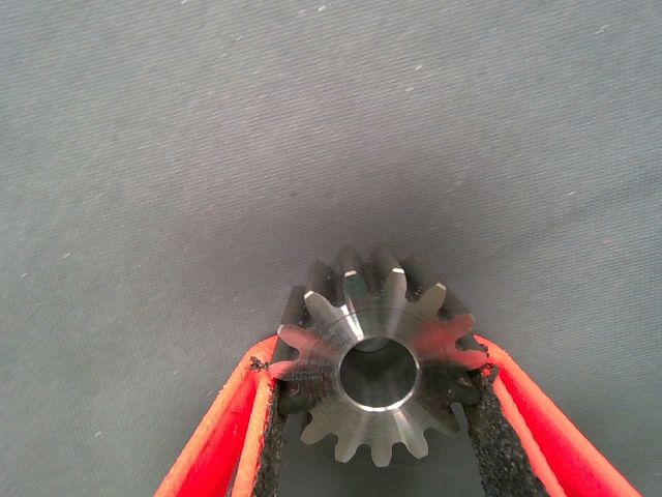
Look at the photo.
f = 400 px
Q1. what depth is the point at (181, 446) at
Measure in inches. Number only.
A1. 4.3

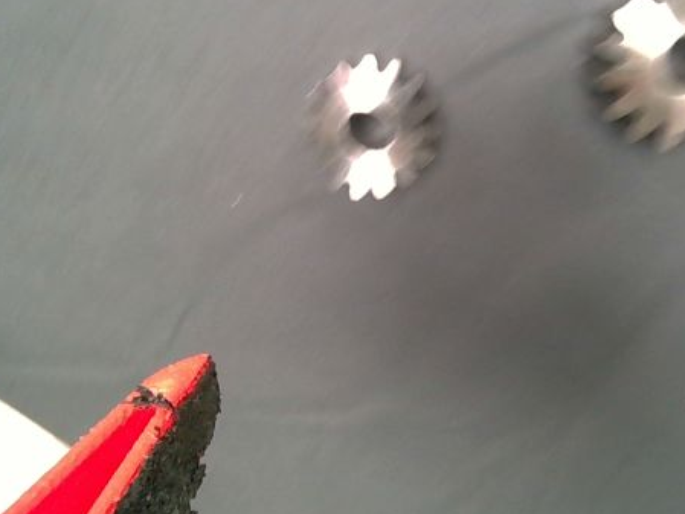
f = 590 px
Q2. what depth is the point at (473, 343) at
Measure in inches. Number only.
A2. 9.0

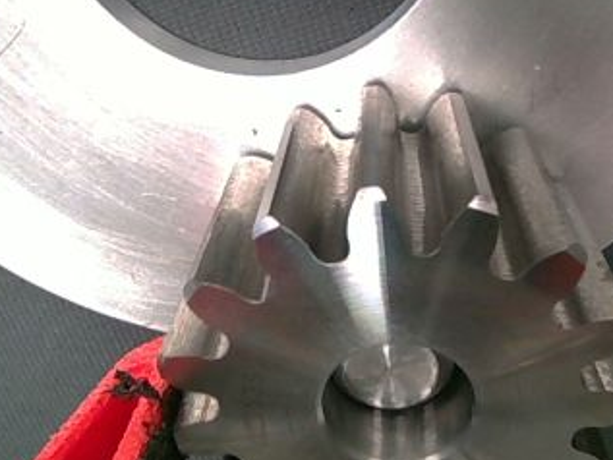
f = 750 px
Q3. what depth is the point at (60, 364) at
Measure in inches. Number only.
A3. 5.3

